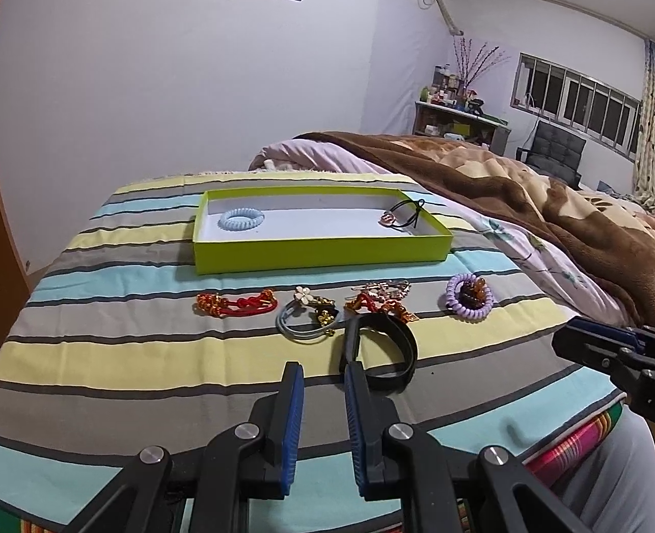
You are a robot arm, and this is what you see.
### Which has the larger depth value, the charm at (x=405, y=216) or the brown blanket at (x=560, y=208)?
brown blanket

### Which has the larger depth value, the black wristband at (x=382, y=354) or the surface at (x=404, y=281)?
surface at (x=404, y=281)

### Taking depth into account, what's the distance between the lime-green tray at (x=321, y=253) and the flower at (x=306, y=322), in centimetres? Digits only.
8.1

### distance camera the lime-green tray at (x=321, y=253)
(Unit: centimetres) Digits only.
30.5

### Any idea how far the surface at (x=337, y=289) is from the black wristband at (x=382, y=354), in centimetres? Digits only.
8.3

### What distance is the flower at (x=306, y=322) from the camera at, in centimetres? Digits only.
24.8

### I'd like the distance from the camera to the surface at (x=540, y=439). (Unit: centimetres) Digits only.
15.5

